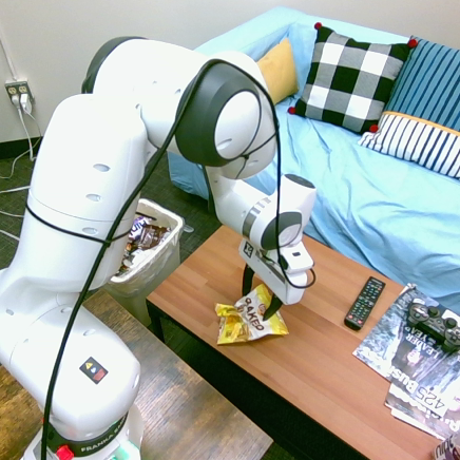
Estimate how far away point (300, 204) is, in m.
0.796
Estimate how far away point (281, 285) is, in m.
0.882
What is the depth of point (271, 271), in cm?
90.6
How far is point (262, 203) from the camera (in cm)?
77.0
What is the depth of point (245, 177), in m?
0.610
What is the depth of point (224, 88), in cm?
37.9
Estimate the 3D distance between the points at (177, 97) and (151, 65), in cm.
5.3
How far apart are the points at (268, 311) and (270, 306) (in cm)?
1.7
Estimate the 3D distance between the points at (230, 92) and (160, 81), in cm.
7.4
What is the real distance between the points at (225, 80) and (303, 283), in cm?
57.0
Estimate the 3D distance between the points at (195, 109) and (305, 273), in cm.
56.4
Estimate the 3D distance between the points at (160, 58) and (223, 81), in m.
0.079
